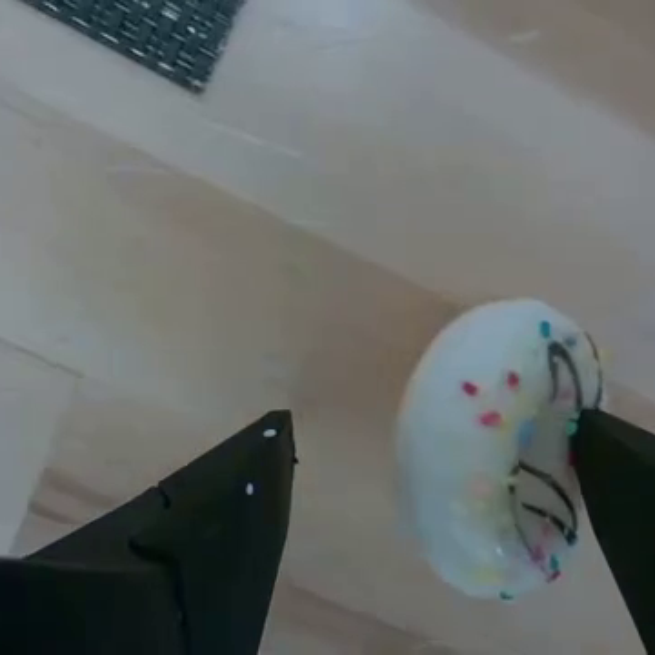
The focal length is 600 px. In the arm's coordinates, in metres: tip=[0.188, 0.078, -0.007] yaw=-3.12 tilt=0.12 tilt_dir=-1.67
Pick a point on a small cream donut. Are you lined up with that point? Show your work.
Small cream donut: at (495, 446)
Where the gripper would land: (434, 432)
Offset right in the picture ≈ 0.011 m
Offset up in the picture ≈ -0.001 m
Picture right, in the arm's axes = (cos(yaw), sin(yaw)) = (cos(-3.12), sin(-3.12)) = (-1.000, -0.022)
Picture up, in the arm's axes = (-sin(yaw), cos(yaw)) = (0.022, -1.000)
Move = offset right × picture right + offset up × picture up = 0.011 × (-1.000, -0.022) + (-0.001) × (0.022, -1.000) = (-0.011, 0.001) m
New position = tip + move = (0.188, 0.078) + (-0.011, 0.001) = (0.177, 0.079) m
Length of the move = √((-0.011)² + 0.001²) = 0.011 m
Lined up (within 0.02 m)? 0.011 < 0.02, so yes
